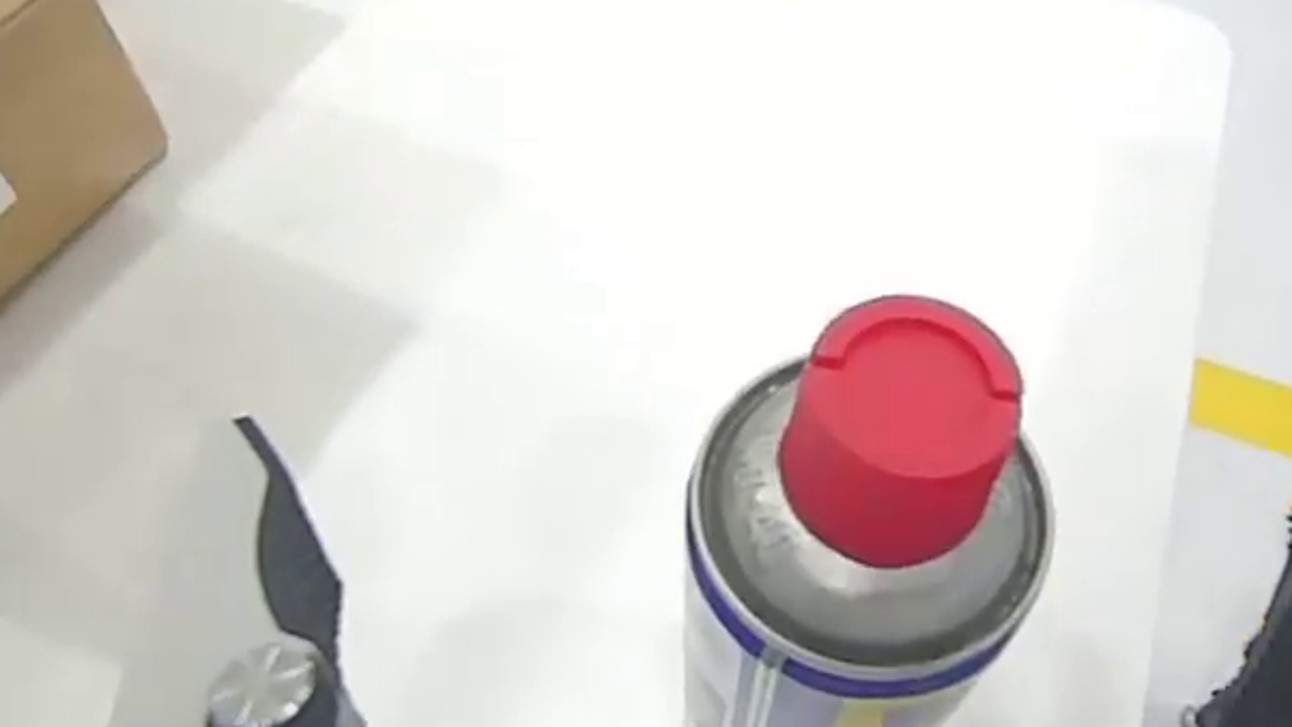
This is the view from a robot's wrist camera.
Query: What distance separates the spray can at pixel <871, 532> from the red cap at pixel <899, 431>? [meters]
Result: 0.02
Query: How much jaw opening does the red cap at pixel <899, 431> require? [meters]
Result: 0.03
